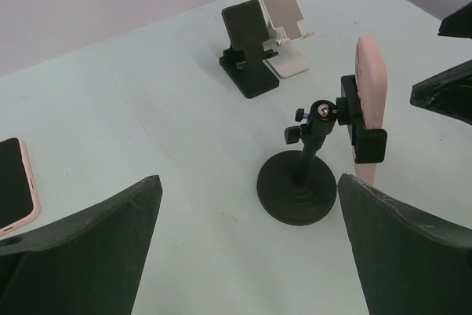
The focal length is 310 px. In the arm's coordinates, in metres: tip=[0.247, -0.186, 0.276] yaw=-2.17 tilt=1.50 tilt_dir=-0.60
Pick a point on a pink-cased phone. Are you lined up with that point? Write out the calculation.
Pink-cased phone: at (370, 64)
Where the gripper would land, going straight down: (249, 282)
Offset right in the picture: about 0.091 m
Offset up in the picture: about 0.109 m
Picture right, in the arm's axes = (cos(yaw), sin(yaw)) = (cos(-2.17), sin(-2.17)) = (-0.564, -0.826)
Picture up, in the arm's axes = (-sin(yaw), cos(yaw)) = (0.826, -0.564)
Move = offset right * picture right + offset up * picture up = 0.091 * (-0.564, -0.826) + 0.109 * (0.826, -0.564) = (0.039, -0.137) m
Target = tip + move = (0.247, -0.186) + (0.039, -0.137) = (0.286, -0.323) m
Distance to move = sqrt(0.039^2 + (-0.137)^2) = 0.142 m
Lined up (within 0.02 m)? 0.142 >= 0.02, so no
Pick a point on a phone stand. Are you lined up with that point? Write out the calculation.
Phone stand: at (241, 60)
Where the gripper would land, going straight down: (249, 282)
Offset right in the picture: about -0.016 m
Offset up in the picture: about 0.325 m
Picture right, in the arm's axes = (cos(yaw), sin(yaw)) = (cos(-2.17), sin(-2.17)) = (-0.564, -0.826)
Picture up, in the arm's axes = (-sin(yaw), cos(yaw)) = (0.826, -0.564)
Move = offset right * picture right + offset up * picture up = -0.016 * (-0.564, -0.826) + 0.325 * (0.826, -0.564) = (0.277, -0.170) m
Target = tip + move = (0.247, -0.186) + (0.277, -0.170) = (0.524, -0.356) m
Distance to move = sqrt(0.277^2 + (-0.170)^2) = 0.325 m
Lined up (within 0.02 m)? 0.325 >= 0.02, so no
